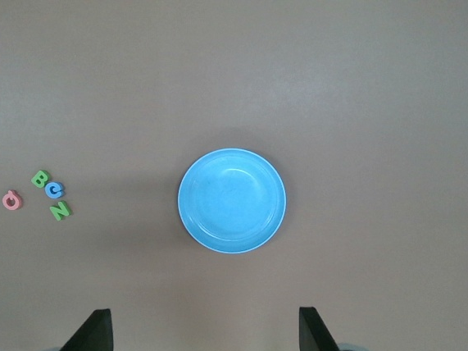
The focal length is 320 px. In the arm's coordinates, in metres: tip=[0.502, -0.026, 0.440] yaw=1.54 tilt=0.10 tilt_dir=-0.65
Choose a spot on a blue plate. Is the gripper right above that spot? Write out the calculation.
Blue plate: at (233, 197)
Where the gripper would land: (232, 183)
Gap right in the picture ~ 0.002 m
Gap up in the picture ~ -0.026 m
Picture right, in the arm's axes = (cos(yaw), sin(yaw)) = (cos(1.54), sin(1.54)) = (0.031, 1.000)
Picture up, in the arm's axes = (-sin(yaw), cos(yaw)) = (-1.000, 0.031)
Move = gap right * picture right + gap up * picture up = 0.002 * (0.031, 1.000) + (-0.026) * (-1.000, 0.031) = (0.026, 0.001) m
Target = tip + move = (0.502, -0.026) + (0.026, 0.001) = (0.528, -0.025) m
Length of the move = sqrt(0.026**2 + 0.001**2) = 0.026 m
Lined up (within 0.02 m)? 0.026 >= 0.02, so no
